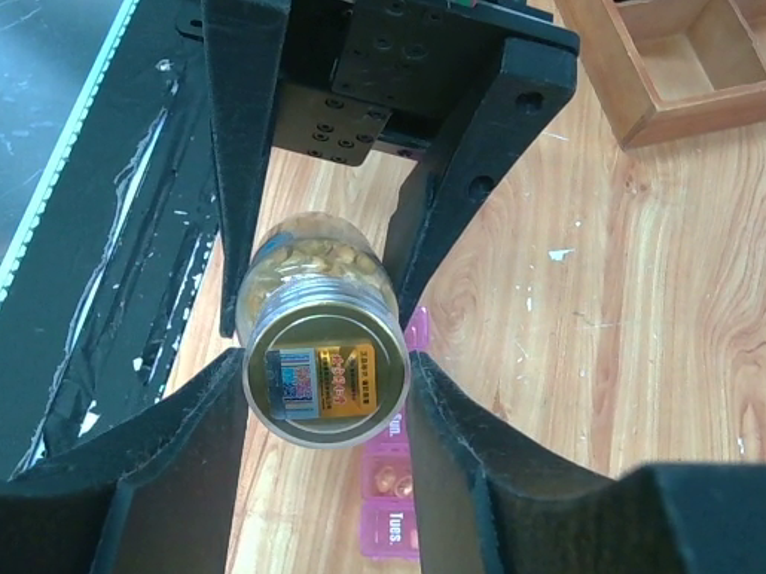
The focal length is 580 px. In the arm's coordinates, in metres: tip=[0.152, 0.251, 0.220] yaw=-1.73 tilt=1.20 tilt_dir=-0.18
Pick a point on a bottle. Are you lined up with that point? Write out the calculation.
Bottle: at (324, 376)
Where the gripper would land, going straight down: (327, 366)
Offset right in the picture ≈ 0.000 m
Offset up in the picture ≈ -0.004 m
Picture right, in the arm's axes = (cos(yaw), sin(yaw)) = (cos(-1.73), sin(-1.73)) = (-0.159, -0.987)
Picture up, in the arm's axes = (-sin(yaw), cos(yaw)) = (0.987, -0.159)
Move = offset right * picture right + offset up * picture up = 0.000 * (-0.159, -0.987) + (-0.004) * (0.987, -0.159) = (-0.004, 0.001) m
Goal = tip + move = (0.152, 0.251) + (-0.004, 0.001) = (0.148, 0.252) m
Length of the move = sqrt((-0.004)^2 + 0.001^2) = 0.004 m
Lined up (within 0.02 m)? 0.004 < 0.02, so yes
